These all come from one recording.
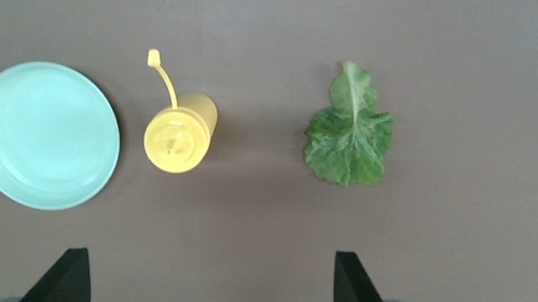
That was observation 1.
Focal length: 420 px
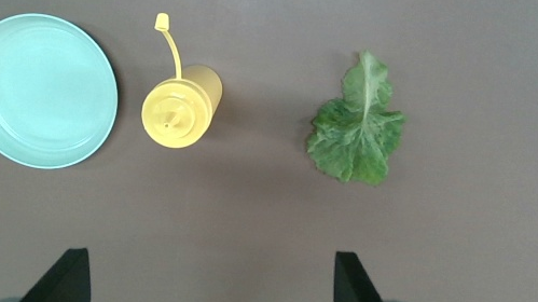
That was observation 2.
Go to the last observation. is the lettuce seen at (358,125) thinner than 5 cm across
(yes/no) no
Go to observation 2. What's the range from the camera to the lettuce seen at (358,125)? approx. 52.7 cm
